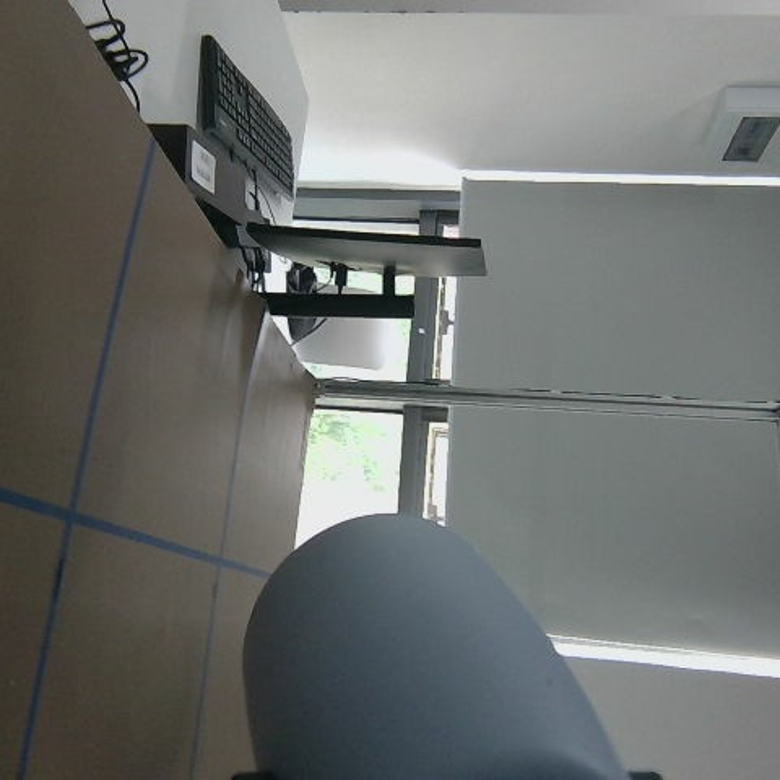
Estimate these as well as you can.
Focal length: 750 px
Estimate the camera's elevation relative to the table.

About 15.2 inches

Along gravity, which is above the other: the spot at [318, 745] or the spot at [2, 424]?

The spot at [318, 745]

